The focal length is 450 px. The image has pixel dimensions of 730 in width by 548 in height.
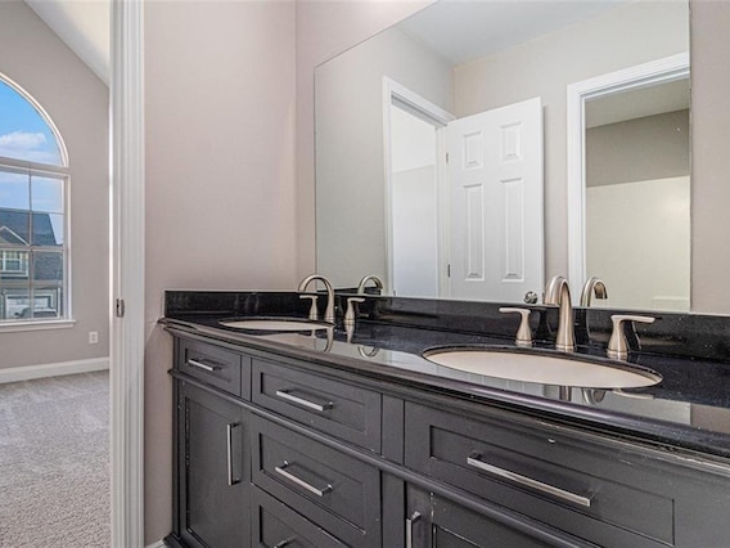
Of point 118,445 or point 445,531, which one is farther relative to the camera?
point 118,445

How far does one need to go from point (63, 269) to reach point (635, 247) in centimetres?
527

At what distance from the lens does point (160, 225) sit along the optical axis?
1.74m

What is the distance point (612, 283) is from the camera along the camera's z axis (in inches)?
45.7

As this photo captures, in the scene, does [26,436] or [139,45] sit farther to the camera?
[26,436]

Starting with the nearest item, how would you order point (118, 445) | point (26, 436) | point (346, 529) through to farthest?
point (346, 529) < point (118, 445) < point (26, 436)

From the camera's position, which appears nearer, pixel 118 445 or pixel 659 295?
pixel 659 295

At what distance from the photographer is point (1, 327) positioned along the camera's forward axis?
4376 mm

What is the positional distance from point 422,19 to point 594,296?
1.17m

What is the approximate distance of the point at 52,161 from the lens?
465 centimetres

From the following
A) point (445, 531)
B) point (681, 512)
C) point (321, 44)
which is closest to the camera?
point (681, 512)

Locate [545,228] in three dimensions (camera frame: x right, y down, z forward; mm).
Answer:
(532, -134, 1309)

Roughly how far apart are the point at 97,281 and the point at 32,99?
1845mm

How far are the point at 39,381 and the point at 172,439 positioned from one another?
3.60 m

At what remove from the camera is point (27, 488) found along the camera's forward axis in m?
2.27

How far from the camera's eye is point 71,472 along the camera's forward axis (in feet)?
7.99

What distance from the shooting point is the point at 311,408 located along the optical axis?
1031 millimetres

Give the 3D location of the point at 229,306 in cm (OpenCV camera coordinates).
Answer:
(-57, 14, 192)

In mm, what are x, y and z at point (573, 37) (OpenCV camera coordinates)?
(598, -674, 1269)

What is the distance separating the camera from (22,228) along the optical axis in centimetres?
459

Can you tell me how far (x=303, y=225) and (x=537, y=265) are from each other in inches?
46.9

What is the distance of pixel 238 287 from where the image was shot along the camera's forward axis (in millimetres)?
2000

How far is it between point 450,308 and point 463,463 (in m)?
0.78
